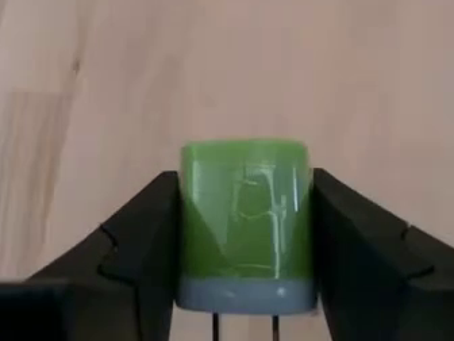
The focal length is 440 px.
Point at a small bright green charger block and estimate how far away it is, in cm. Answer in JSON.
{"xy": [246, 177], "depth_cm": 8.5}
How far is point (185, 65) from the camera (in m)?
0.195
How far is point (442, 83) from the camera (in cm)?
17.6
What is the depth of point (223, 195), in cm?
8.5
